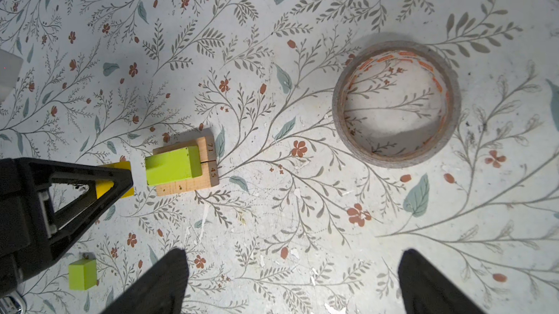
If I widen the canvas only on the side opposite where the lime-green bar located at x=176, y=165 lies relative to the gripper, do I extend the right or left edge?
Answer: Right.
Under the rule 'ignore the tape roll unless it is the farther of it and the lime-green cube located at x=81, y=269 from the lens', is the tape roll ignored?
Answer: Yes.
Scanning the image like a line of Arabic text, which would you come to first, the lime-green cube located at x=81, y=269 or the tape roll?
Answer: The tape roll.
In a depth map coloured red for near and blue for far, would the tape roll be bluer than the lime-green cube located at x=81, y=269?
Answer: No.
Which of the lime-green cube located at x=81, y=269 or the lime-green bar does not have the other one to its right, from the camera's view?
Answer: The lime-green bar.
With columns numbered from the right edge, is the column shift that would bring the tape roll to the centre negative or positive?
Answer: Positive.
